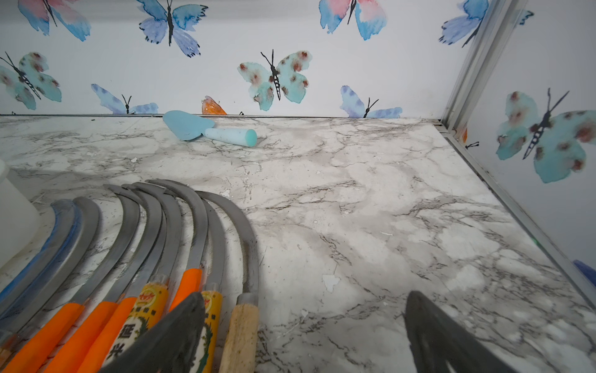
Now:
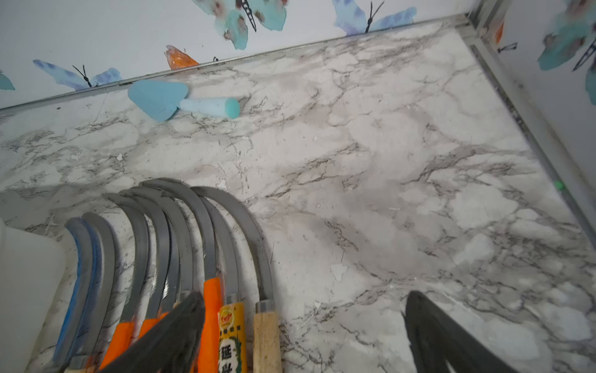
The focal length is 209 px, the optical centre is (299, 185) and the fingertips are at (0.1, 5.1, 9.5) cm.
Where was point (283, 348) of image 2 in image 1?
[258, 359]
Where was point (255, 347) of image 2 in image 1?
[228, 341]
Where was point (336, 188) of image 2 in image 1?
[333, 210]
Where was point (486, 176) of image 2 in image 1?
[468, 219]
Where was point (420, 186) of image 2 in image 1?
[410, 219]
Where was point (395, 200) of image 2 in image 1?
[388, 227]
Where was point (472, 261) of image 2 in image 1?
[465, 289]
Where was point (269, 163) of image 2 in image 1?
[274, 183]
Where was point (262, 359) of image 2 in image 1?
[235, 353]
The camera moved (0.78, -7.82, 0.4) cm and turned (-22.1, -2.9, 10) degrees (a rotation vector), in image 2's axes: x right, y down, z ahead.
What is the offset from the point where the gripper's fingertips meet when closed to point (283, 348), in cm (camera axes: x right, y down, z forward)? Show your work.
Same point in image 1: (258, 359)
Lens distortion: small
With the camera's turn undone = (258, 359) rotated by (22.1, 2.9, -10) degrees = (294, 254)
Parallax in y = 254 - 348 = -94 px
Pixels from centre = 254 - 185 = 69 px
Depth = (focal length × move down - pixels from centre × move ahead) / parallax = (209 × (-7.82) - 69 × 0.4) / (-94) = (-1634.38 - 27.6) / (-94) = -1661.98 / (-94) = 17.7 cm
Right of the camera ≈ -1.3 cm
Down from the camera ≈ 13.0 cm
Offset = (right, down, depth) - fingertips = (-1.3, 13.0, 17.7) - (0.1, 5.1, 9.5) = (-1.4, 7.9, 8.2) cm
Between the fingers? no
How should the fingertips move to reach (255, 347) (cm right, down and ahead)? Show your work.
Same point in image 1: (228, 341)
Lens distortion: small
With the camera's turn undone = (228, 341) rotated by (22.1, 2.9, -10) degrees = (268, 246)
Parallax in y = 246 - 347 = -101 px
Pixels from centre = 246 - 185 = 61 px
Depth = (focal length × move down - pixels from centre × move ahead) / parallax = (209 × (-7.82) - 61 × 0.4) / (-101) = (-1634.38 - 24.4) / (-101) = -1658.78 / (-101) = 16.4 cm
Right of the camera ≈ -3.4 cm
Down from the camera ≈ 12.0 cm
Offset = (right, down, depth) - fingertips = (-3.4, 12.0, 16.4) - (0.1, 5.1, 9.5) = (-3.5, 6.9, 6.9) cm
Between the fingers? no
